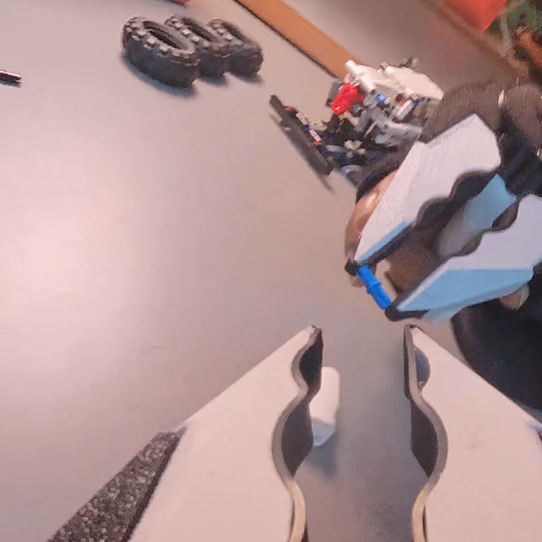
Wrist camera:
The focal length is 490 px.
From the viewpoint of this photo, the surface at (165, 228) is 31.2 cm away.
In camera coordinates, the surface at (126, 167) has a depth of 34.3 cm.
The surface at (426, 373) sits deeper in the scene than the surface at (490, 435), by 2.5 cm.
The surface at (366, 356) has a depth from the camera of 29.7 cm.
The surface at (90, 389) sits 20.9 cm from the camera.
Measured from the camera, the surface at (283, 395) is 10.4 cm away.
